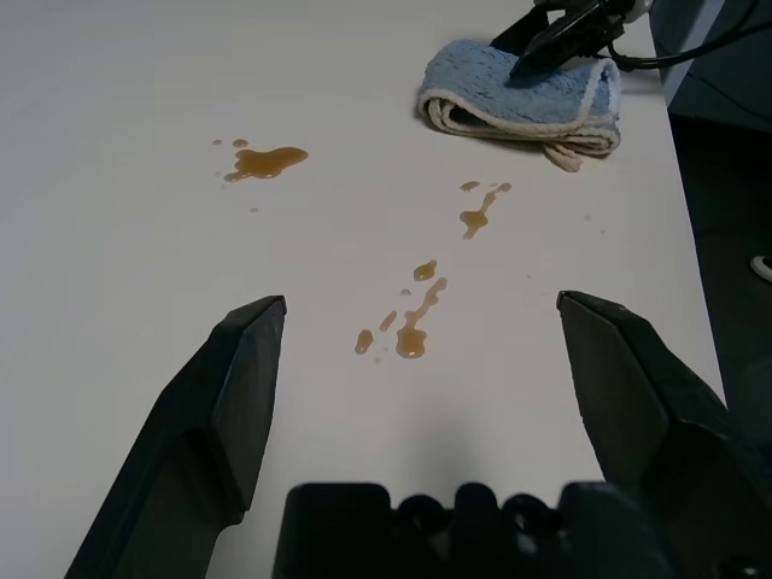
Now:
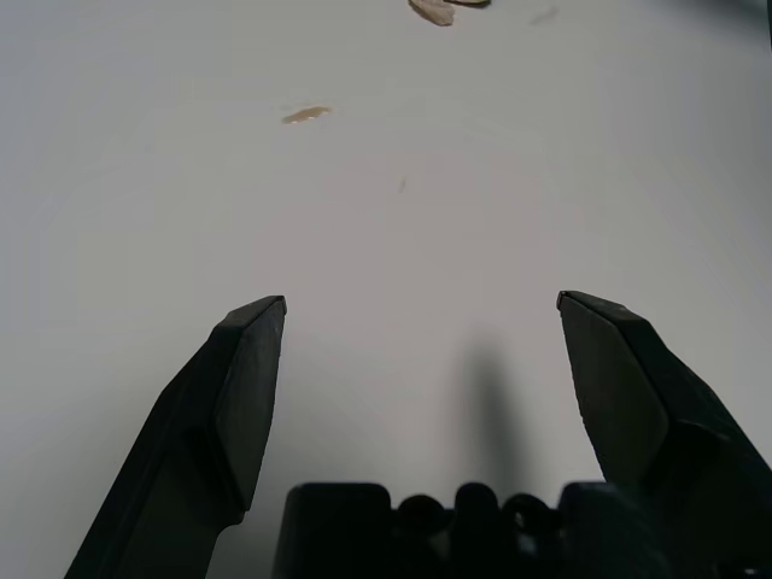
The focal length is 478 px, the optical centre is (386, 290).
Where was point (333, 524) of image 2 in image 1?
on the gripper
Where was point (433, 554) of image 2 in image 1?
on the gripper
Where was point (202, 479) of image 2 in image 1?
on the gripper
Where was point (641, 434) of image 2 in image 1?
on the gripper
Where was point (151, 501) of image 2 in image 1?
on the gripper
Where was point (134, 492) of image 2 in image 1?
on the gripper
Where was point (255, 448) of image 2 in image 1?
on the gripper
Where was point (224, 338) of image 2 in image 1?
on the gripper
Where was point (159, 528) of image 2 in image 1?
on the gripper
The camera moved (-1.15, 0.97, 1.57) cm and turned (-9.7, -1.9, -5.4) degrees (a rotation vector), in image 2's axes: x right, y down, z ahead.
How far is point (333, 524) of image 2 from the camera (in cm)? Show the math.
Same point in image 1: it moves with the camera, so can't triangulate
Depth by eye ≈ 6.1 cm
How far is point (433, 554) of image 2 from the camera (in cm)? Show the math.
Same point in image 1: it moves with the camera, so can't triangulate
Depth by eye ≈ 5.7 cm
